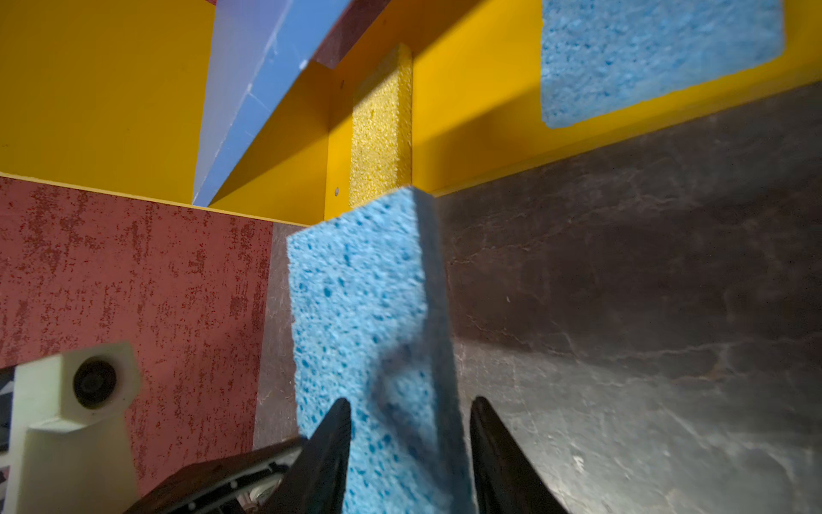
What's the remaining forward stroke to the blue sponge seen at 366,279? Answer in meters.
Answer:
0.028
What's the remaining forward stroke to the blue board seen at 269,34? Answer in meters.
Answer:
0.044
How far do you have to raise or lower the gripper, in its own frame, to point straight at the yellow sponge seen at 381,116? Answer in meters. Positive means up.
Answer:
0.074
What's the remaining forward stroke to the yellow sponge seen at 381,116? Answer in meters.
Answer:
0.211
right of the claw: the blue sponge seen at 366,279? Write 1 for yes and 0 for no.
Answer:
0
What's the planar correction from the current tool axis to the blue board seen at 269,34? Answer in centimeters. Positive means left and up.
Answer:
[4.3, 10.4]
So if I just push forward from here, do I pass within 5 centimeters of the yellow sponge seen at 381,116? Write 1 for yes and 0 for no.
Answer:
0
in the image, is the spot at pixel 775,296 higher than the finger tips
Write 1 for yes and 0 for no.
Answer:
1
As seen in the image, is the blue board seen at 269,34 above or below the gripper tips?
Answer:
above
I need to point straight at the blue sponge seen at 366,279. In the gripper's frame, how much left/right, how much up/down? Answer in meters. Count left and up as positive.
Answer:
[0.015, 0.032]
